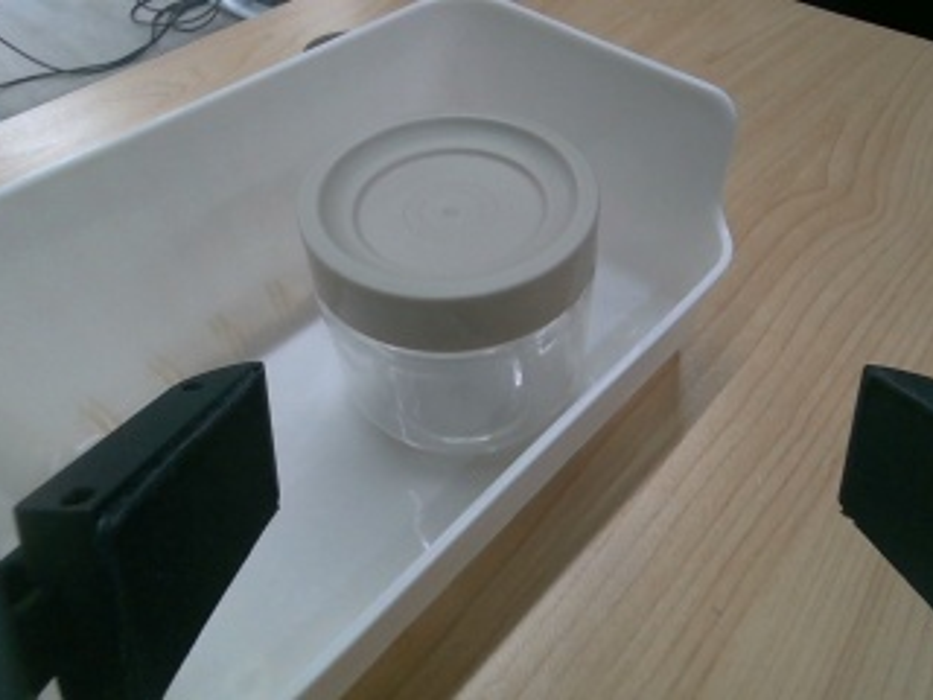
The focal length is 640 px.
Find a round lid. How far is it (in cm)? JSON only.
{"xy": [450, 208], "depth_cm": 17.1}
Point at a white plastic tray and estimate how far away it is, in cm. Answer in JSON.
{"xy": [112, 278], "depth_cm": 19.8}
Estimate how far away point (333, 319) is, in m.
0.17
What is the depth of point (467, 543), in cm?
16.6
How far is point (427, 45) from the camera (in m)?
0.24
